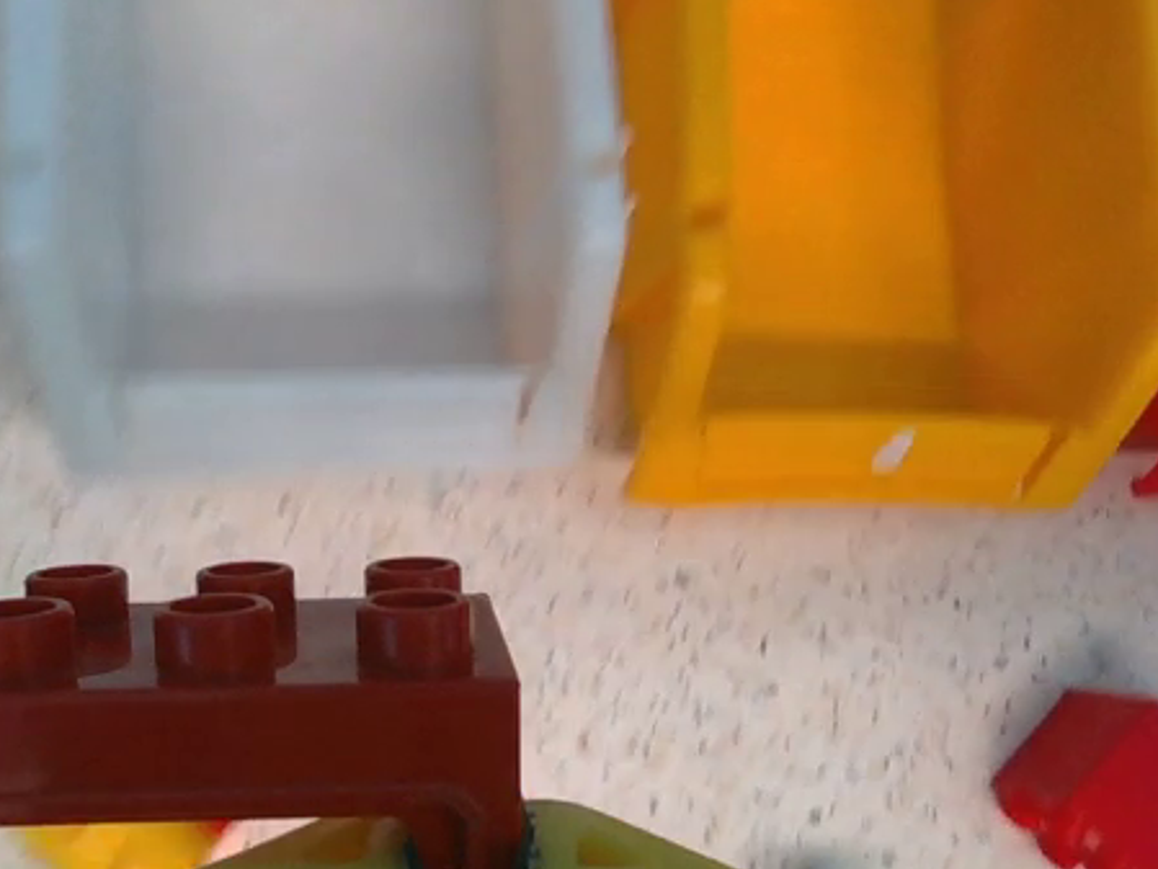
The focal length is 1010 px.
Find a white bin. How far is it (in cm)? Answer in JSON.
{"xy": [318, 189], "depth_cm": 27.2}
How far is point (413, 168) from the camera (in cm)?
27.7
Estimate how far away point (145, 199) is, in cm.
26.6
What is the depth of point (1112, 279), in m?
0.234
